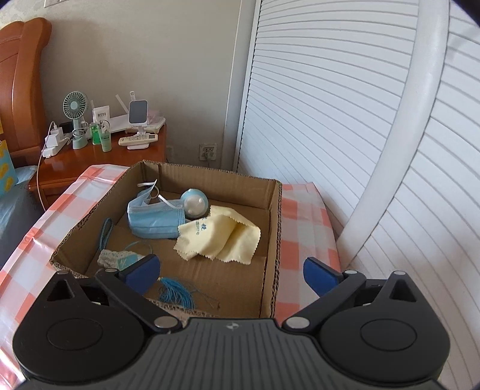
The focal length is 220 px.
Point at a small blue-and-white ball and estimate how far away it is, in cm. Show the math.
Pixel: (195, 205)
Opposite edges: (183, 207), (207, 198)
Size in the image = sqrt((207 - 183)^2 + (207 - 198)^2) = 26 px
Real size: about 4.0 cm
Depth = focal length * real size / size in the image = 220 * 4.0 / 26 = 33.8 cm
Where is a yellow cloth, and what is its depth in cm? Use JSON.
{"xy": [222, 237], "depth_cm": 30.4}
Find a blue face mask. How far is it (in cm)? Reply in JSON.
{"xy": [153, 217], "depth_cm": 30.5}
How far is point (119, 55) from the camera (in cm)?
66.4
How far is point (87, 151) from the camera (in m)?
0.65
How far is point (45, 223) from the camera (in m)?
0.32
